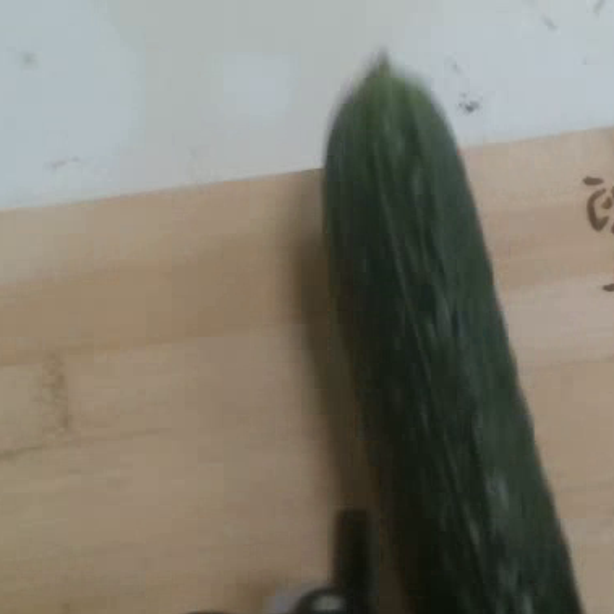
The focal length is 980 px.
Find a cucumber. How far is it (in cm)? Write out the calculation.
Location: (441, 404)
Edge pixels: (360, 414), (518, 372)
Span in the image = sqrt((518 - 360)^2 + (414 - 372)^2) = 163 px
Real span: about 3.7 cm
Depth = focal length * real span / span in the image = 980 * 3.7 / 163 = 22.2 cm
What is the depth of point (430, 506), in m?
0.207
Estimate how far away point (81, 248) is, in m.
0.276
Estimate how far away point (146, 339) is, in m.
0.267
